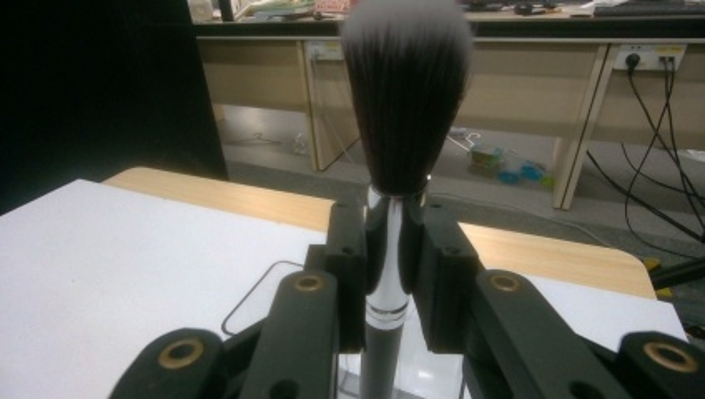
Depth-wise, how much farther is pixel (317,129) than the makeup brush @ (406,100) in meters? 1.729
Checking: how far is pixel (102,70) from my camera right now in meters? 1.204
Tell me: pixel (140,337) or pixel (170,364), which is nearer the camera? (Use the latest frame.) pixel (170,364)
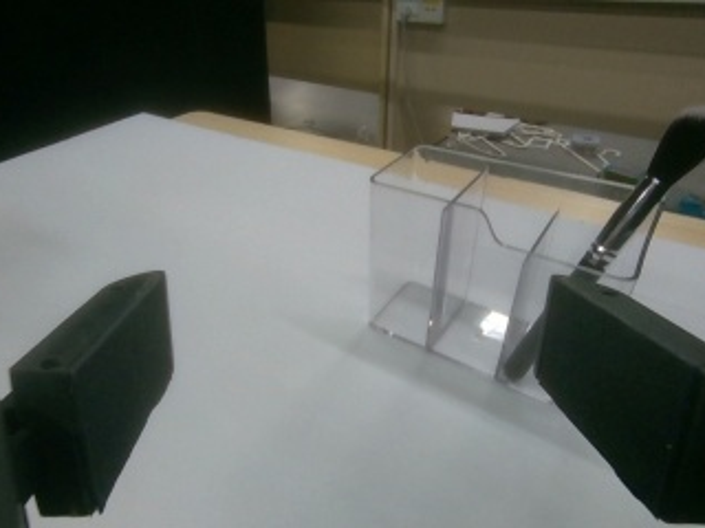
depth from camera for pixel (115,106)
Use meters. 1.160
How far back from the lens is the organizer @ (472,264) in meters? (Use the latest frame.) 0.242
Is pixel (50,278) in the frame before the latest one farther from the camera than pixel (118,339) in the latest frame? yes
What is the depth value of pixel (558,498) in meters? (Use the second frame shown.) 0.218
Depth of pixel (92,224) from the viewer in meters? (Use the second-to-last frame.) 0.471
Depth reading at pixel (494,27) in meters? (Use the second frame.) 1.497
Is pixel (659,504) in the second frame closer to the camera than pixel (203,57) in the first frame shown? yes
